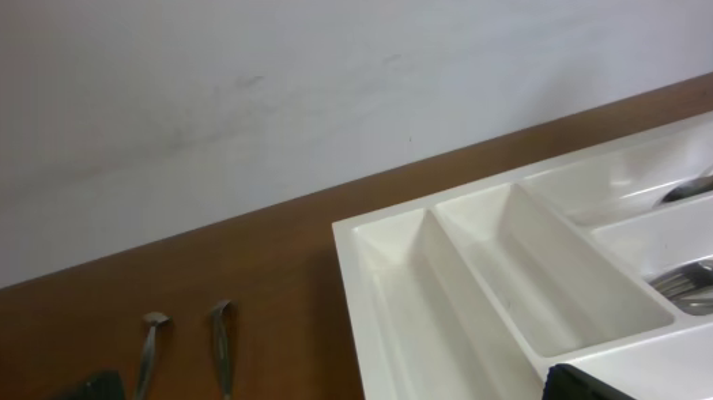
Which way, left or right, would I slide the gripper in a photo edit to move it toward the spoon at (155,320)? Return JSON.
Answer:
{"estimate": "left"}
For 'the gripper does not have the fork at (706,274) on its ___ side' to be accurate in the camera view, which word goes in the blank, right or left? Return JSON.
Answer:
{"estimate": "left"}
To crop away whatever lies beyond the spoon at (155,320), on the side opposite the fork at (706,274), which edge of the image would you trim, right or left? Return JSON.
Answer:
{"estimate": "left"}
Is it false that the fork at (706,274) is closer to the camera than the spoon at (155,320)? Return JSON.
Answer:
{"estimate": "no"}
